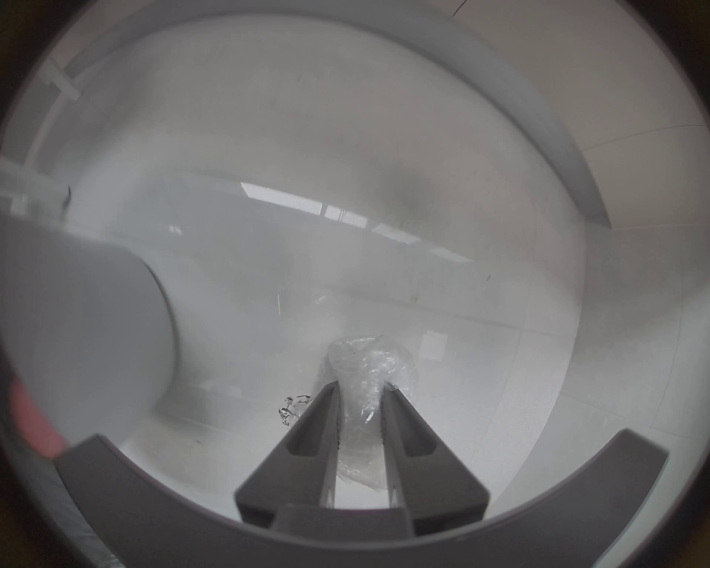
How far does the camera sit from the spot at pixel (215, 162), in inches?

The z-distance from the camera to the spot at pixel (215, 162) is 5.2in.

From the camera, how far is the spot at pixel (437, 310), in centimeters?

The spot at pixel (437, 310) has a depth from the camera of 18.9cm.

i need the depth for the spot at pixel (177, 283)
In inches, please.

Measured from the camera, the spot at pixel (177, 283) is 5.1in away.

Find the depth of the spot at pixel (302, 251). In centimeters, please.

The distance between the lens and the spot at pixel (302, 251) is 15.5cm.

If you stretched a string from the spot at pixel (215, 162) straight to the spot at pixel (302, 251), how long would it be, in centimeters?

The distance separating the spot at pixel (215, 162) and the spot at pixel (302, 251) is roughly 12.0cm.

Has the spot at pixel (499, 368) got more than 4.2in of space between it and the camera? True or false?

True.

